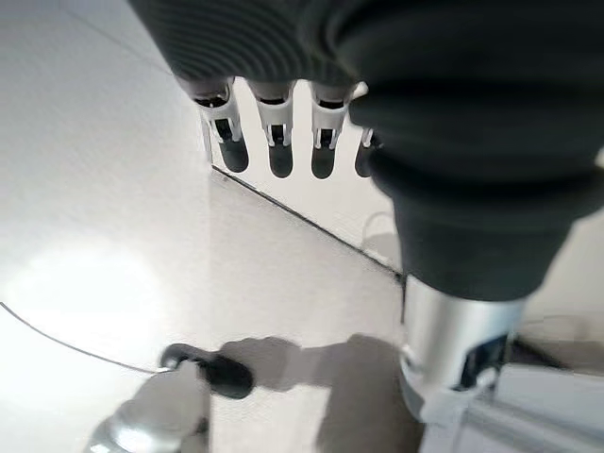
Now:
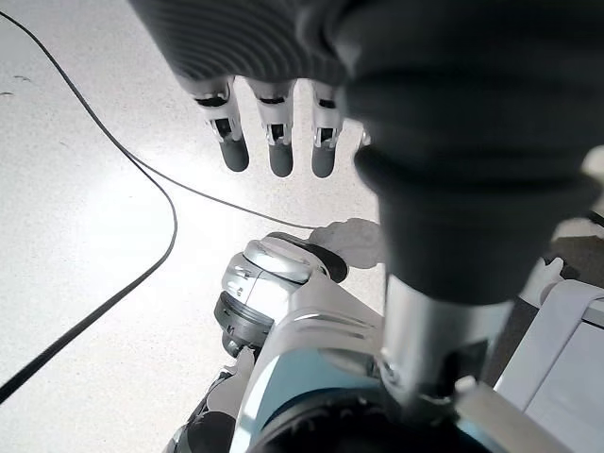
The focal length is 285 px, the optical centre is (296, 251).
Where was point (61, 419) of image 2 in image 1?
out of view
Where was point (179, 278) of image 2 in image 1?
[46, 401]
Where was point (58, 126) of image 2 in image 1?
out of view
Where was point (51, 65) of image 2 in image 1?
out of view
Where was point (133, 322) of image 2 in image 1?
out of view
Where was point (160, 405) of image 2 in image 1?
out of view
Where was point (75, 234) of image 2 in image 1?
out of view
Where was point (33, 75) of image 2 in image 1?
out of view
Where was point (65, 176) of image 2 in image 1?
out of view
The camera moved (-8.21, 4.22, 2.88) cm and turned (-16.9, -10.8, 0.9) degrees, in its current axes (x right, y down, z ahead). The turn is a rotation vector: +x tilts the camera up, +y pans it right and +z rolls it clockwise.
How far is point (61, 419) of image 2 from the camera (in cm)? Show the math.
Same point in image 1: out of view, so can't triangulate
Depth by eye ≈ 64.2 cm
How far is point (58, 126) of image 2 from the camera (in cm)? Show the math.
Same point in image 1: out of view, so can't triangulate
Depth by eye ≈ 59.9 cm
